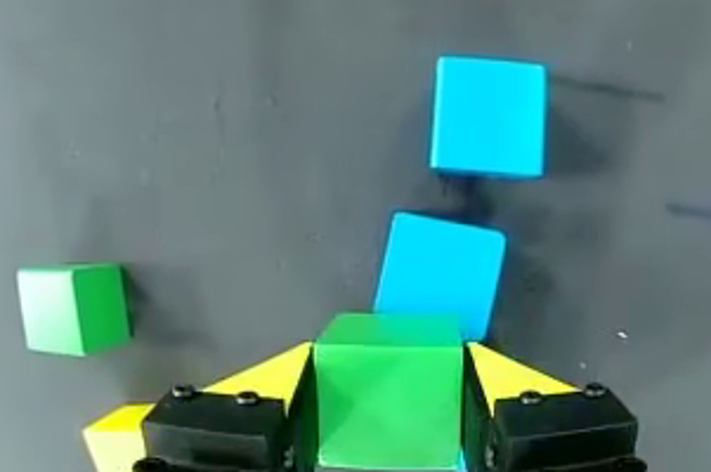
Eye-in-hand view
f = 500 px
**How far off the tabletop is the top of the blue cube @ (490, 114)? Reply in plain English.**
Measured up from the tabletop, the highest point of the blue cube @ (490, 114) is at 30mm.

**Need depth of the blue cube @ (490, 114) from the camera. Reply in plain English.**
From the viewpoint of this photo, the blue cube @ (490, 114) is 129mm away.

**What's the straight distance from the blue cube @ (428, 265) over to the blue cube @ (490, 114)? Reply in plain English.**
Between the blue cube @ (428, 265) and the blue cube @ (490, 114), the distance is 43mm.

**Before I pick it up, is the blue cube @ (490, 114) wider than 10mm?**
Yes

